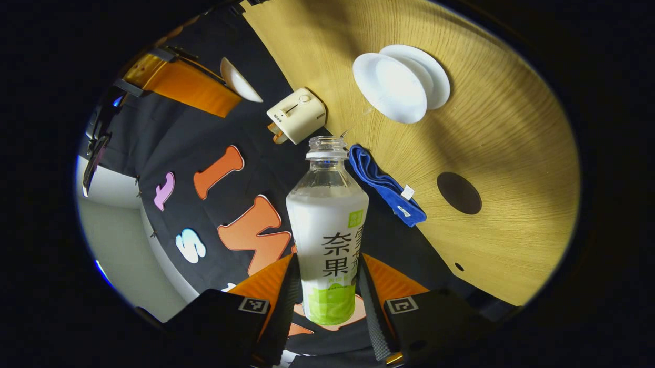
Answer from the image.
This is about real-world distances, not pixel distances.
pixel (304, 208) → pixel (303, 118) length ... 41.5 centimeters
pixel (336, 164) distance from viewpoint ... 11.0 centimeters
pixel (448, 285) → pixel (279, 287) length ... 80.3 centimeters
farther one between pixel (304, 208) and pixel (232, 129) ... Pixel (232, 129)
distance camera to pixel (279, 287) ... 8.3 centimeters
